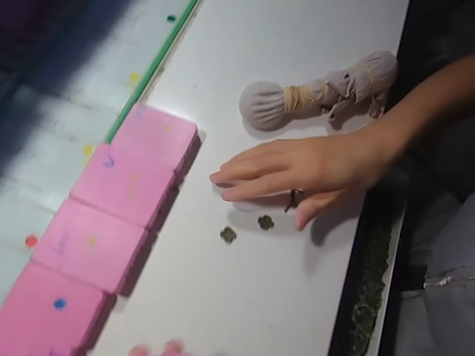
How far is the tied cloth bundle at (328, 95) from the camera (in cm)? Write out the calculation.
Opposite edges: (239, 112), (397, 71)
Real size ≈ 17.2 cm
Size in pixels = √((397 - 239)² + (112 - 71)²) = 163 px
Focal length ≈ 290 px
Distance = focal length · real size / size in pixels = 290 · 17.2 / 163 = 30.6 cm
